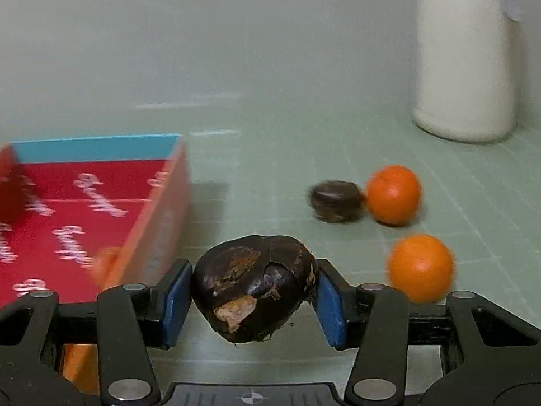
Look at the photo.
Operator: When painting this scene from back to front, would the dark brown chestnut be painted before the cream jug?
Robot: no
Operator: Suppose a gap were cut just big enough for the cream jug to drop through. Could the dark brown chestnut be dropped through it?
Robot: yes
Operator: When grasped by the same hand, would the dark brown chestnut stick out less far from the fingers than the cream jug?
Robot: yes
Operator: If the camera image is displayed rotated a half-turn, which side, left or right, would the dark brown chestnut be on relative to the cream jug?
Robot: right
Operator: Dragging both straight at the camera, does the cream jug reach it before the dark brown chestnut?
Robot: no
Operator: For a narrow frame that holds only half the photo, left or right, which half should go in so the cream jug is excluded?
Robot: left
